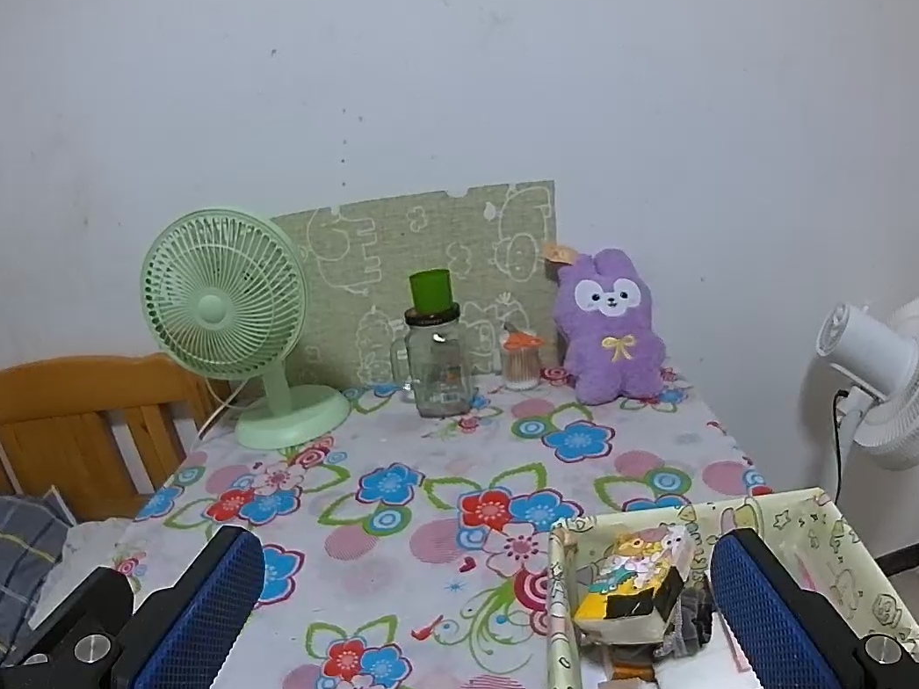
Suppose the purple plush bunny at pixel 614,357 is dragged straight away from the white floor fan at pixel 912,368. Which way does it move in the camera's view, right or left?
Answer: left
Which piece, right or left, would the purple plush bunny at pixel 614,357 land in if the picture were sliced top to bottom at a point between the purple plush bunny at pixel 614,357 and the white floor fan at pixel 912,368?
Answer: left
